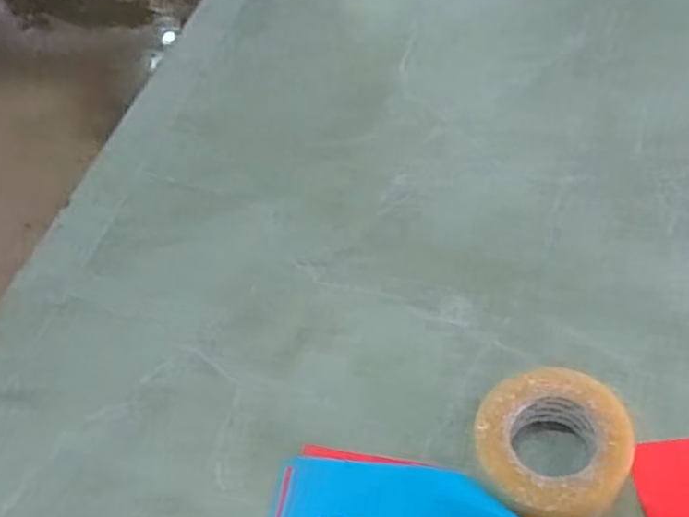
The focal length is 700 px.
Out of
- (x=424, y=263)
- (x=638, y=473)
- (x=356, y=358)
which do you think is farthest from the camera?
(x=424, y=263)

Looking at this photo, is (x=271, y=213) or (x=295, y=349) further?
(x=271, y=213)

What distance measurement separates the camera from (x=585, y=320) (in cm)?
70.0

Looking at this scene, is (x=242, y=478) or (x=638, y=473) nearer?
(x=638, y=473)

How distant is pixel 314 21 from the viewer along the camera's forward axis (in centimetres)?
114.9

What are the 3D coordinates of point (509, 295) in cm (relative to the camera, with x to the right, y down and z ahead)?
(18.0, 4.1, 74.2)

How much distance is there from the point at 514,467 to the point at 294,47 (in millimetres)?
771

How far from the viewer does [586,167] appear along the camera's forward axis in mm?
849

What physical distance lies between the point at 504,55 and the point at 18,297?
705 mm

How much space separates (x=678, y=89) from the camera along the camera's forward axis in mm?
906

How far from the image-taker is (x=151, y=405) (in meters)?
0.698

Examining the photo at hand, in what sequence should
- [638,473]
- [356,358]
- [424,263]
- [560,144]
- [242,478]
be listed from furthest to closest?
[560,144], [424,263], [356,358], [242,478], [638,473]

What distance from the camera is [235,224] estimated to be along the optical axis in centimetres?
85.4

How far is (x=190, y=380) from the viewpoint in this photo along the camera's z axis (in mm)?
709

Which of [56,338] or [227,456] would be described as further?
[56,338]

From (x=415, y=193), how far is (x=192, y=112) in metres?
0.352

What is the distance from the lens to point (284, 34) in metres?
1.138

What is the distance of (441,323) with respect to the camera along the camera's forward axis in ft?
2.350

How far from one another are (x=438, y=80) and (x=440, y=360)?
18.48 inches

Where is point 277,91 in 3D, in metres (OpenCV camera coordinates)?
(-0.087, -0.230, 1.036)

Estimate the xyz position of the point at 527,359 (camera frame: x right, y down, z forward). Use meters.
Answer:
(0.181, 0.100, 0.665)

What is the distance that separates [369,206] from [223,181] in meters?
0.189

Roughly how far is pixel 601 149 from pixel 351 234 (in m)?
0.337
